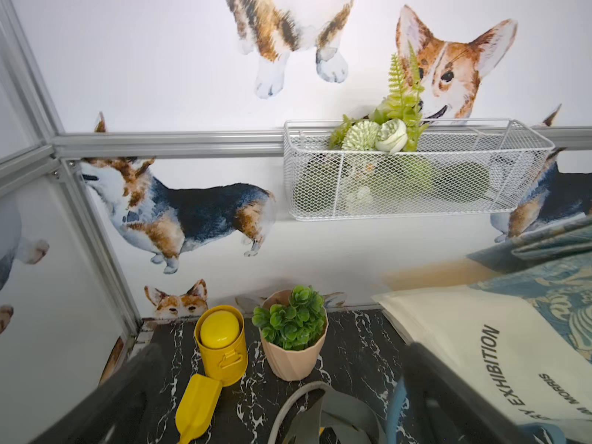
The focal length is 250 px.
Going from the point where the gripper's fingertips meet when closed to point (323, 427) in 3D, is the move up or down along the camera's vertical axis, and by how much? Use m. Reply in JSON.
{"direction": "down", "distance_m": 0.269}

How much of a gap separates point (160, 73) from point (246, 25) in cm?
14.8

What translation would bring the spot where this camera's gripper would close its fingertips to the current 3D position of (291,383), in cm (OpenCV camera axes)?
(-0.7, 25.4, 40.8)

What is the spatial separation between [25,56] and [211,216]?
33.7cm

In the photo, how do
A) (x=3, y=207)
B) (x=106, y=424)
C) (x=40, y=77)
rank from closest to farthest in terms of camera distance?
(x=106, y=424), (x=3, y=207), (x=40, y=77)

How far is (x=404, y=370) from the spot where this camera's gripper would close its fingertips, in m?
0.052

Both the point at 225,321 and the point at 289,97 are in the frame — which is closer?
the point at 289,97

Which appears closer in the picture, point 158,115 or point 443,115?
point 158,115

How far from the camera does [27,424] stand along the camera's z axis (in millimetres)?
339

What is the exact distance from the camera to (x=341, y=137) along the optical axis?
0.393 metres

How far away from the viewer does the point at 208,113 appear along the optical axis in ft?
1.326

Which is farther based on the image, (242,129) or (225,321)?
(225,321)

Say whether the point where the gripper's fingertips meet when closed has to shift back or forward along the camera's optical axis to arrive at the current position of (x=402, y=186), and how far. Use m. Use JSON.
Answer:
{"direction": "forward", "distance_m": 0.283}

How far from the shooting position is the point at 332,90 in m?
0.421

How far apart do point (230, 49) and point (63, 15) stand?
0.733ft

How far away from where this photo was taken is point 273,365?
0.484 metres

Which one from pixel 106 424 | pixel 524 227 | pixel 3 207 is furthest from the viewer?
pixel 524 227

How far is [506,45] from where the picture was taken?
1.404ft

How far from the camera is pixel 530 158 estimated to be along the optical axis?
0.388m

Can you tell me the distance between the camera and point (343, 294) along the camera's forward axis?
25.96 inches

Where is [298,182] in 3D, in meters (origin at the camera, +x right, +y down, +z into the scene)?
(0.002, -0.053, 0.357)

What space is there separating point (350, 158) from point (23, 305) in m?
0.492

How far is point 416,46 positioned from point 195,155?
1.343 ft

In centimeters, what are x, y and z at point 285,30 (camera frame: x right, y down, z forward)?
(-1.7, -27.2, 37.1)

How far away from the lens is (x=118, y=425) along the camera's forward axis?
6.6 centimetres

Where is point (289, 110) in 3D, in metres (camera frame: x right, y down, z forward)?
(-0.012, -0.180, 0.424)

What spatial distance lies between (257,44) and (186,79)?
121 millimetres
